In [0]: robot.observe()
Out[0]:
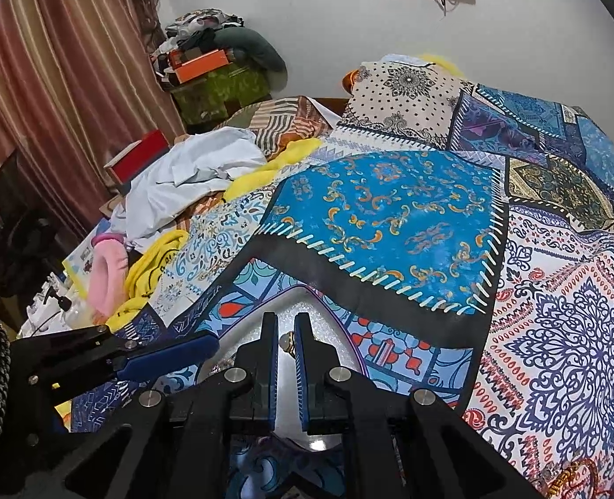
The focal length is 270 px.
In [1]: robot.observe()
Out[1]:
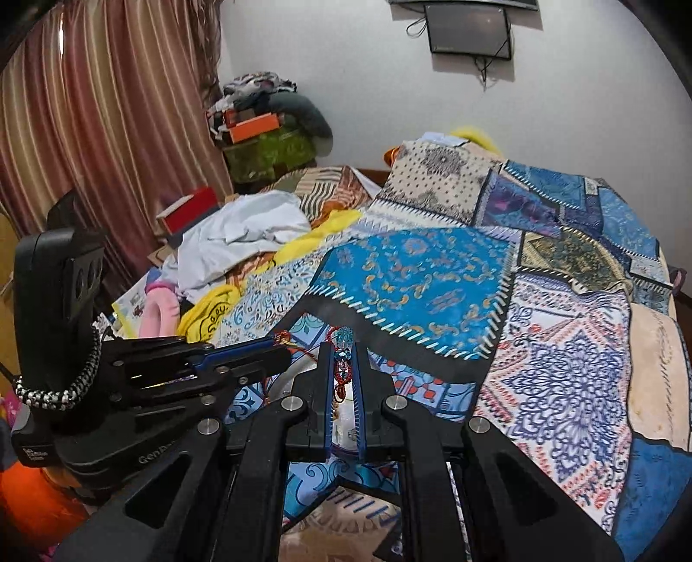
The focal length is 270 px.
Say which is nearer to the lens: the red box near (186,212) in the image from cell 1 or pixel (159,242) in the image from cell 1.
the red box near (186,212) in the image from cell 1
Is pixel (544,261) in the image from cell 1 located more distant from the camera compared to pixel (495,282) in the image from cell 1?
yes
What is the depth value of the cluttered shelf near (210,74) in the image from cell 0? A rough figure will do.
1.15 meters
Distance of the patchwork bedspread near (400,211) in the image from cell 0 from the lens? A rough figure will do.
0.24 meters
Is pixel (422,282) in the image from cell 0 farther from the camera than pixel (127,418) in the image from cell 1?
yes
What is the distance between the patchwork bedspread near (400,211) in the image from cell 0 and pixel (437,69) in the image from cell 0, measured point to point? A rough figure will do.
0.52 meters
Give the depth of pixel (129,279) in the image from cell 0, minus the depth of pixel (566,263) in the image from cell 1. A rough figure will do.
0.17 meters
